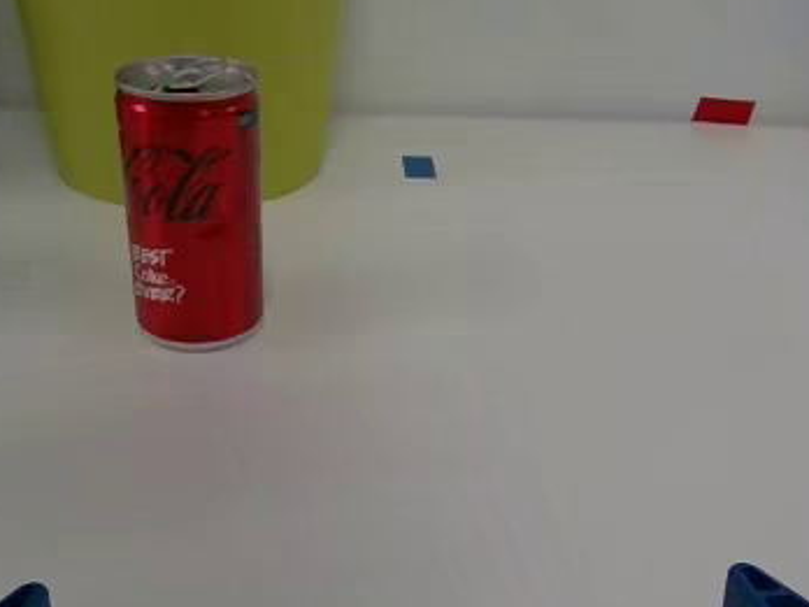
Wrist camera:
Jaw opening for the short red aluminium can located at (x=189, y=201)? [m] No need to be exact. 0.05
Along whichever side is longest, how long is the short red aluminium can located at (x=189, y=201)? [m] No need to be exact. 0.11
